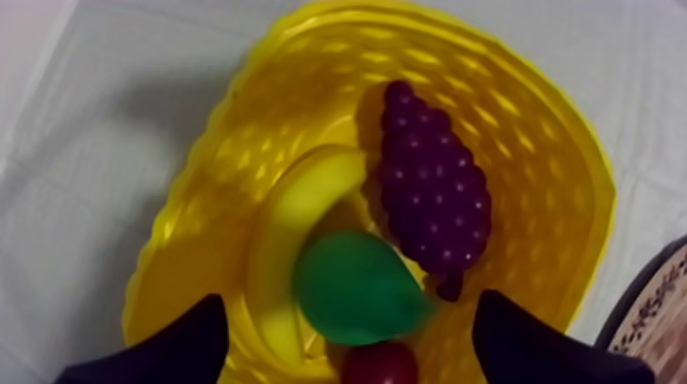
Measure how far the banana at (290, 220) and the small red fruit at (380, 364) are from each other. 102 millimetres.
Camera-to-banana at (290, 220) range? 232 millimetres.
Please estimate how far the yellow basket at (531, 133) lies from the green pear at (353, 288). 128 millimetres.
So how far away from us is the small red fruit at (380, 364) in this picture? 220 millimetres.
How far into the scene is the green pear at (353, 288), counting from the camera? 202 millimetres.
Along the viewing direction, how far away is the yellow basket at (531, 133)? 198 millimetres.
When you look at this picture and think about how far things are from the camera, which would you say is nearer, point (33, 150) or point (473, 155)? Point (473, 155).
